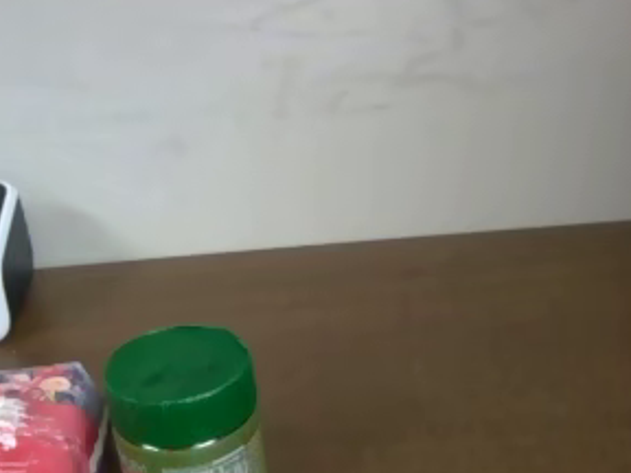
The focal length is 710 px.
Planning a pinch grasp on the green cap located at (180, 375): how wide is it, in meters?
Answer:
0.064 m
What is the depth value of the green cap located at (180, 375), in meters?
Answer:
0.306 m
